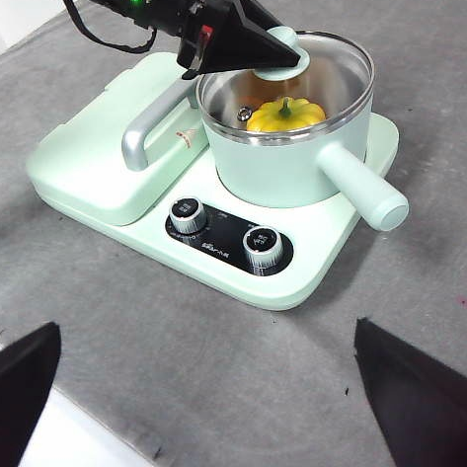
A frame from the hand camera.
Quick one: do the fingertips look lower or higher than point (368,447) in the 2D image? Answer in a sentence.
The fingertips are higher in the 2D image.
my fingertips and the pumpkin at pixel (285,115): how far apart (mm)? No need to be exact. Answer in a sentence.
The distance from the fingertips to the pumpkin at pixel (285,115) is 338 mm.
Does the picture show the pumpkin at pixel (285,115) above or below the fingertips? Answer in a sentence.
In the picture, the pumpkin at pixel (285,115) is above the fingertips.
